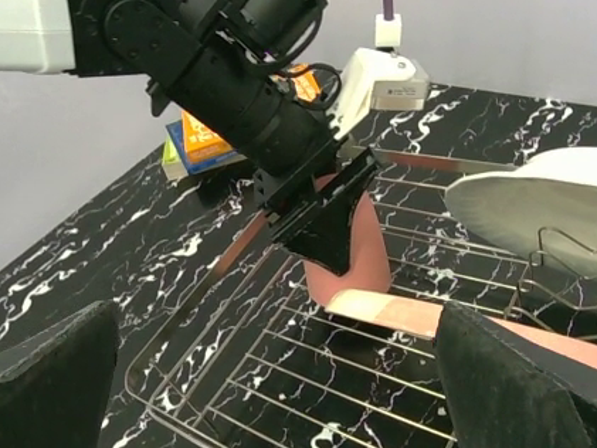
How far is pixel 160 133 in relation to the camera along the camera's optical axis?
3.147ft

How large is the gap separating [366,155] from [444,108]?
1.326ft

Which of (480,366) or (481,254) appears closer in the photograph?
(480,366)

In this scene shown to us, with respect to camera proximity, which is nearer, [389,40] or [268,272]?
[389,40]

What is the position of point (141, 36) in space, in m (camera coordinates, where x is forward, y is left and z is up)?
(0.333, 0.095, 0.113)

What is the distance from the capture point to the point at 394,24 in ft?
1.330

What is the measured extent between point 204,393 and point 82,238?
0.345 meters

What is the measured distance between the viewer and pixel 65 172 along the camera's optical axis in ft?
2.789

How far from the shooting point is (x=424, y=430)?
0.434m

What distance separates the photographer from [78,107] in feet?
2.745

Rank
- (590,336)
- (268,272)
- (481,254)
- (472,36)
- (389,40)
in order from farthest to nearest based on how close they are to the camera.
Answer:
(472,36) → (268,272) → (481,254) → (590,336) → (389,40)

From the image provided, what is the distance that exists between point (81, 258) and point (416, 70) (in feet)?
1.679

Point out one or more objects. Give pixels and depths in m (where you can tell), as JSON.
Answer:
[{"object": "pink tumbler", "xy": [362, 253], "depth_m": 0.476}, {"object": "cream-white dish", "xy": [584, 196]}]

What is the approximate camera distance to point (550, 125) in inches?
26.63

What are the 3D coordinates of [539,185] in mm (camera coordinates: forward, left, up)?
(384, -164, 26)

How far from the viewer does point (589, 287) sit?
19.42 inches

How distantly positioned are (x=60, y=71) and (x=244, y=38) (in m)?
0.118

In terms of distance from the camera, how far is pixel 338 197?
1.329 feet
